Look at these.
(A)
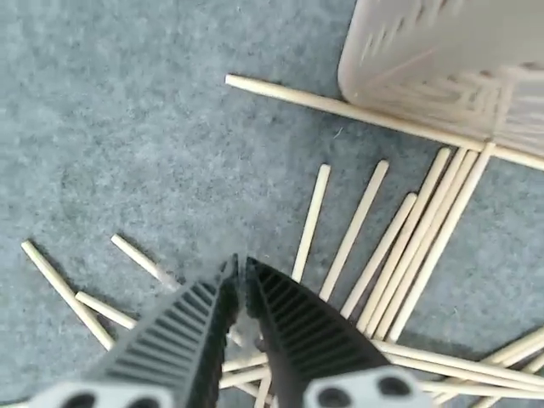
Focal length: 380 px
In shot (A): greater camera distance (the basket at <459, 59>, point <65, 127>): Point <65, 127>
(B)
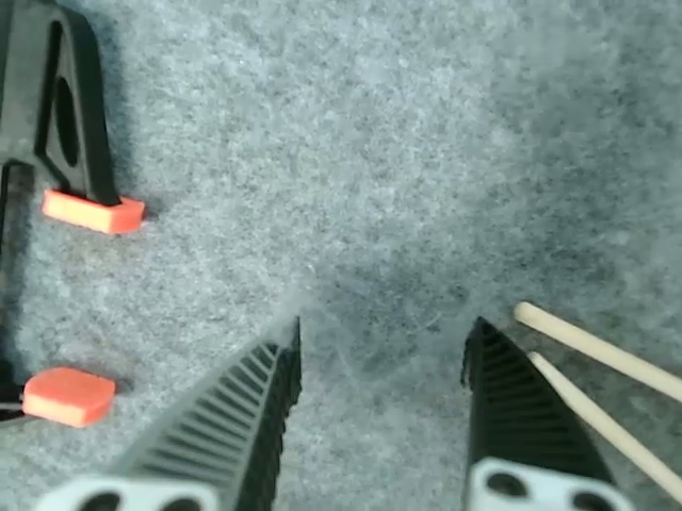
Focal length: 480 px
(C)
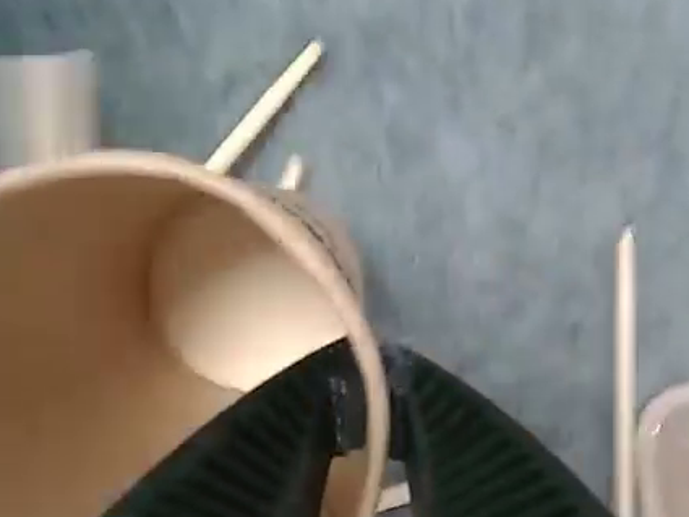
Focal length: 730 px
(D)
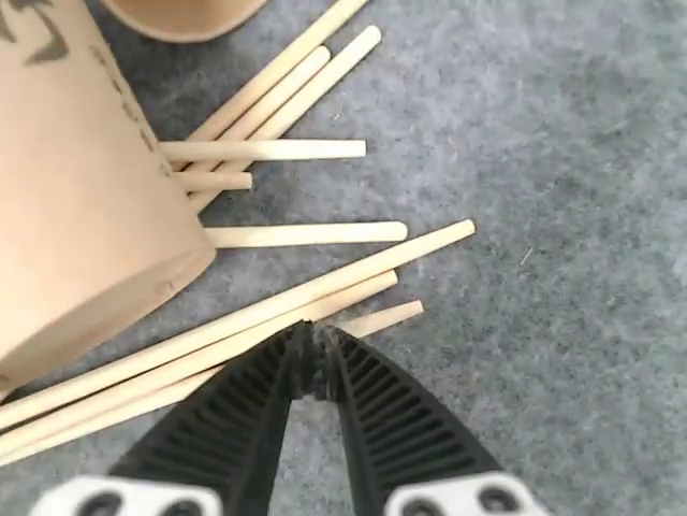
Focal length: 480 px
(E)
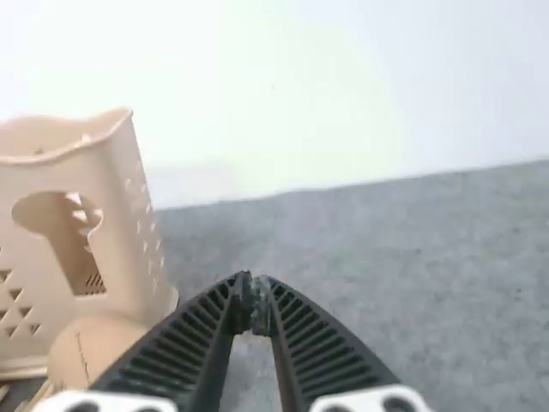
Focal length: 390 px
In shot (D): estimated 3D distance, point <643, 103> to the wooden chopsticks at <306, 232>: 10.4 centimetres
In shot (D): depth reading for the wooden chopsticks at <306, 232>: 13.6 centimetres
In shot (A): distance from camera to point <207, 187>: 21.0 centimetres
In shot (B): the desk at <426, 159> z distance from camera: 12.5 centimetres
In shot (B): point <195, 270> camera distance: 13.4 centimetres
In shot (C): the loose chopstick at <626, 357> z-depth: 24.0 centimetres
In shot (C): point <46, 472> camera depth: 14.1 centimetres
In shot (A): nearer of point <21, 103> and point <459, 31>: Point <459, 31>
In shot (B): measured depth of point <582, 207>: 12.7 centimetres
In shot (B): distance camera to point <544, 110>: 12.1 centimetres
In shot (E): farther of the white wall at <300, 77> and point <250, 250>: The white wall at <300, 77>
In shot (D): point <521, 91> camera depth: 14.2 centimetres
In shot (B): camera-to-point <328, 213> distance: 12.9 centimetres
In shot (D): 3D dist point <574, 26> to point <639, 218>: 5.9 centimetres
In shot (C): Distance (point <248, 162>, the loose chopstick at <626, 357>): 13.9 centimetres
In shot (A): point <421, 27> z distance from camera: 11.9 centimetres
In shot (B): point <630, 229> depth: 12.9 centimetres
